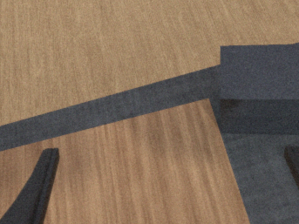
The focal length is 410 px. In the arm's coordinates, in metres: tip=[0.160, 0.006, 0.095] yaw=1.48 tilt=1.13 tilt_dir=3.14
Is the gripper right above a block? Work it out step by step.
Block: at (288, 89)
Spot straight below the gripper: (186, 199)
Gap right in the image ≈ 0.048 m
Gap up in the image ≈ 0.034 m
Image right, in the arm's axes = (cos(yaw), sin(yaw)) = (cos(1.48), sin(1.48)) = (0.091, 0.996)
Image up, in the arm's axes = (-sin(yaw), cos(yaw)) = (-0.996, 0.091)
Move = gap right * image right + gap up * image up = 0.048 * (0.091, 0.996) + 0.034 * (-0.996, 0.091) = (-0.029, 0.051) m
New position = tip + move = (0.160, 0.006) + (-0.029, 0.051) = (0.131, 0.057) m
Distance to move = sqrt((-0.029)^2 + 0.051^2) = 0.059 m
Lined up (within 0.02 m)? 0.059 >= 0.02, so no
